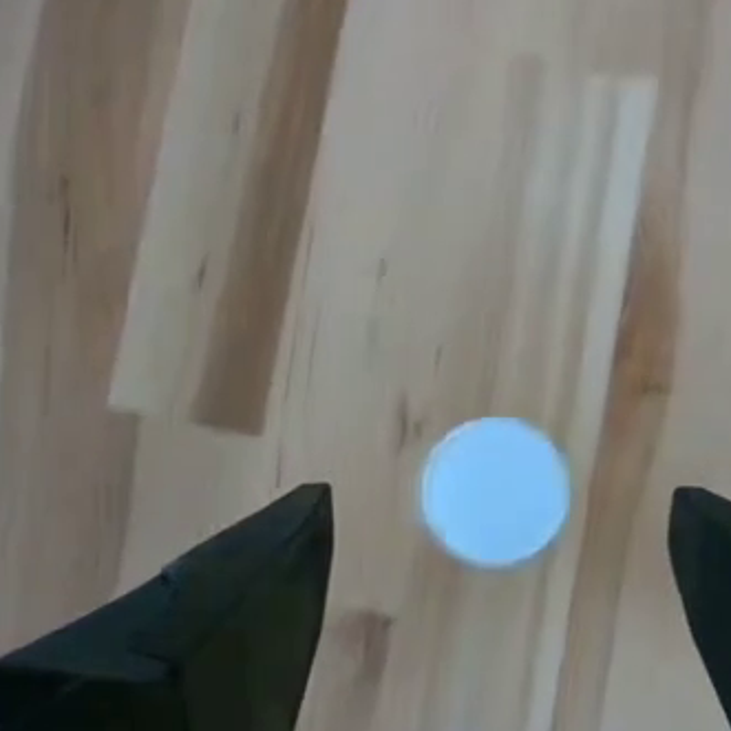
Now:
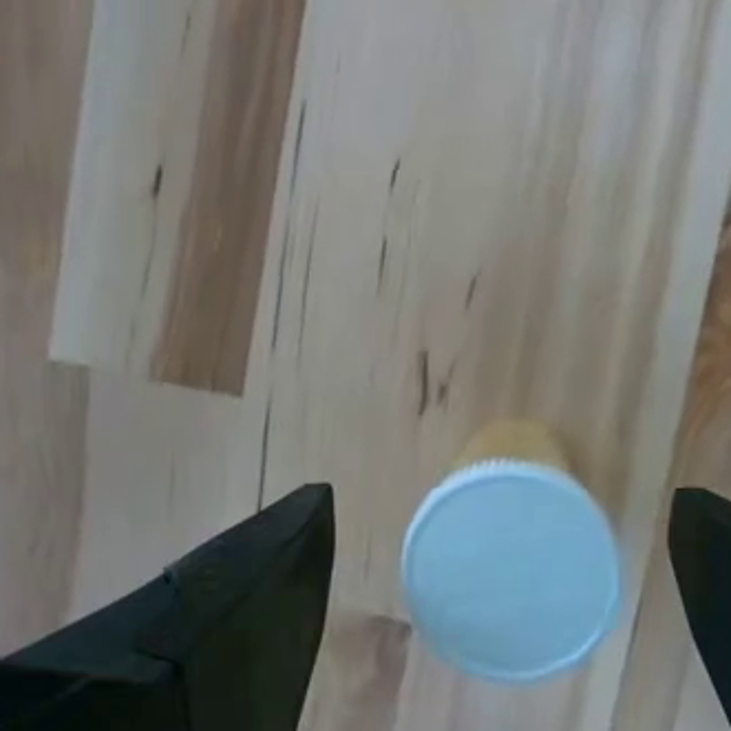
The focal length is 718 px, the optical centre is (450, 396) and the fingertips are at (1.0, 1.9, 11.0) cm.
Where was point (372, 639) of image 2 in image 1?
[361, 632]
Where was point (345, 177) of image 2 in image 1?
[344, 275]
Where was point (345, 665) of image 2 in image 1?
[339, 658]
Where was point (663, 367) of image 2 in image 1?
[584, 409]
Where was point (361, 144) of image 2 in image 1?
[356, 250]
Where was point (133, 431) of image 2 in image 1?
[172, 464]
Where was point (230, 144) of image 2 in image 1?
[257, 253]
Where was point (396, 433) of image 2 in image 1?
[381, 462]
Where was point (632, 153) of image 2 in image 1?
[554, 257]
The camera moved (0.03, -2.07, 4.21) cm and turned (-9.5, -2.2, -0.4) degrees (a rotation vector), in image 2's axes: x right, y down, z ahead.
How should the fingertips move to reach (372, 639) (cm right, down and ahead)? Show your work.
Same point in image 1: (361, 632)
Lens distortion: small
With the camera's turn undone = (361, 632) rotated by (9.5, 2.2, 0.4) degrees = (391, 505)
Shift in y = 505 − 639 = -134 px
Pixels from centre = 505 − 396 = 109 px
Depth = (focal length × move down − pixels from centre × move ahead) / shift = (718 × (-2.07) − 109 × 4.21) / (-134) = (-1486.26 − 458.89) / (-134) = -1945.15 / (-134) = 14.5 cm
Right of the camera = (x − centre x) × depth / focal length = (372 − 450) × 14.5 / 718 = -1.6 cm
Down from the camera = (y − centre y) × depth / focal length = (639 − 396) × 14.5 / 718 = 4.9 cm
From the fingertips = (right, down, depth) − fingertips = (-1.6, 4.9, 14.5) − (1.0, 1.9, 11.0) = (-2.6, 3.0, 3.5) cm
Is that point where the fingertips would close? no
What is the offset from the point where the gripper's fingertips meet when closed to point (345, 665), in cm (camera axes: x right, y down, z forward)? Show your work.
Same point in image 1: (339, 658)
Lens distortion: small
With the camera's turn undone = (339, 658) rotated by (9.5, 2.2, 0.4) degrees = (370, 528)
Shift in y = 528 − 665 = -137 px
Pixels from centre = 528 − 396 = 132 px
Depth = (focal length × move down − pixels from centre × move ahead) / shift = (718 × (-2.07) − 132 × 4.21) / (-137) = (-1486.26 − 555.72) / (-137) = -2041.98 / (-137) = 14.9 cm
Right of the camera = (x − centre x) × depth / focal length = (345 − 450) × 14.9 / 718 = -2.2 cm
Down from the camera = (y − centre y) × depth / focal length = (665 − 396) × 14.9 / 718 = 5.6 cm
From the fingertips = (right, down, depth) − fingertips = (-2.2, 5.6, 14.9) − (1.0, 1.9, 11.0) = (-3.2, 3.7, 3.9) cm
Is that point where the fingertips would close? no
